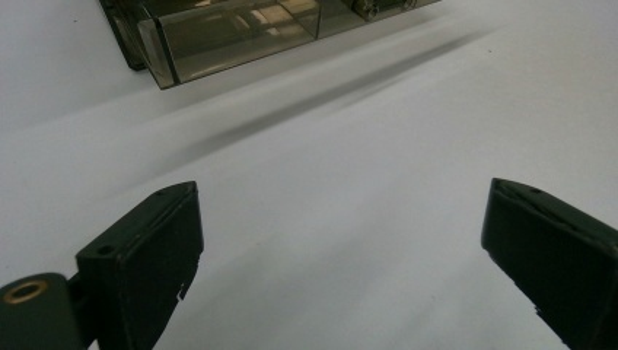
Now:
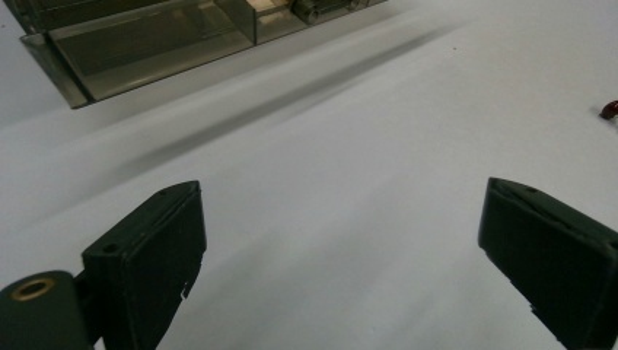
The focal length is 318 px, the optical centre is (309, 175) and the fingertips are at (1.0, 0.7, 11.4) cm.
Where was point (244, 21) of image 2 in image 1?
[308, 15]
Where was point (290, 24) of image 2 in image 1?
[349, 21]
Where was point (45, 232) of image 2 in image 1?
[127, 202]
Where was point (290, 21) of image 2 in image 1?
[349, 18]
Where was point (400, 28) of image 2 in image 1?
[436, 32]
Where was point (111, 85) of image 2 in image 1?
[195, 69]
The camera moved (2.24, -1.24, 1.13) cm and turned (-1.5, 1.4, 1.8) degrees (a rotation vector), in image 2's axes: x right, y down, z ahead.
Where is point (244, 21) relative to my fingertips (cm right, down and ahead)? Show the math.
Match in image 1: (308, 15)
Lens distortion: small
Corrected for the turn = (308, 15) rotated by (1.5, -1.4, -1.8) degrees = (295, 5)
Parallax in x = 295 − 244 = 51 px
Pixels from centre = 295 − 309 = -14 px
Depth = (focal length × move right − pixels from centre × move ahead) ÷ parallax = (318 × 2.24 − (-14) × 1.13) ÷ 51 = (712.32 − (-15.82)) ÷ 51 = 728.14 ÷ 51 = 14.3 cm
Right of the camera = (x − centre x) × depth ÷ focal length = (244 − 309) × 14.3 ÷ 318 = -2.9 cm
Down from the camera = (y − centre y) × depth ÷ focal length = (21 − 175) × 14.3 ÷ 318 = -6.9 cm
Offset = (right, down, depth) − fingertips = (-2.9, -6.9, 14.3) − (1.0, 0.7, 11.4) = (-3.9, -7.6, 2.9) cm
Would closing now pinch that exact spot? no
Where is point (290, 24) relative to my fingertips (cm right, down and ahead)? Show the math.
Match in image 1: (349, 21)
Lens distortion: small
Corrected for the turn = (349, 21) rotated by (1.5, -1.4, -1.8) degrees = (337, 10)
Parallax in x = 337 − 290 = 47 px
Pixels from centre = 337 − 309 = 28 px
Depth = (focal length × move right − pixels from centre × move ahead) ÷ parallax = (318 × 2.24 − 28 × 1.13) ÷ 47 = (712.32 − 31.64) ÷ 47 = 680.68 ÷ 47 = 14.5 cm
Right of the camera = (x − centre x) × depth ÷ focal length = (290 − 309) × 14.5 ÷ 318 = -0.9 cm
Down from the camera = (y − centre y) × depth ÷ focal length = (24 − 175) × 14.5 ÷ 318 = -6.9 cm
Offset = (right, down, depth) − fingertips = (-0.9, -6.9, 14.5) − (1.0, 0.7, 11.4) = (-1.9, -7.6, 3.1) cm
Would closing now pinch that exact spot? no
